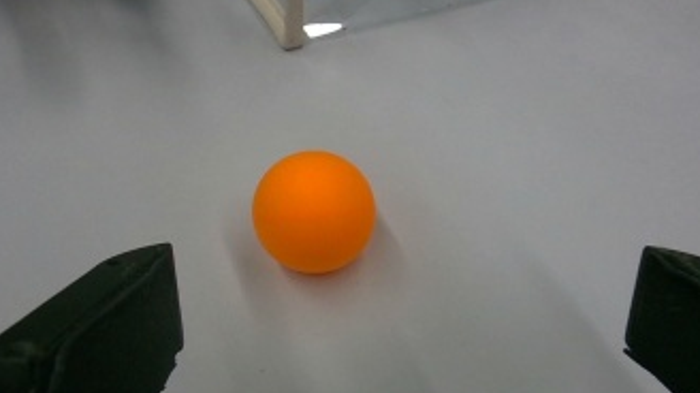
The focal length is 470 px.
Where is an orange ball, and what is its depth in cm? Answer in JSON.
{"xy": [312, 206], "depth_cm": 13.8}
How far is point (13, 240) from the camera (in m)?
0.160
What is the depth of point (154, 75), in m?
0.211
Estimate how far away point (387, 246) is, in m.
0.169
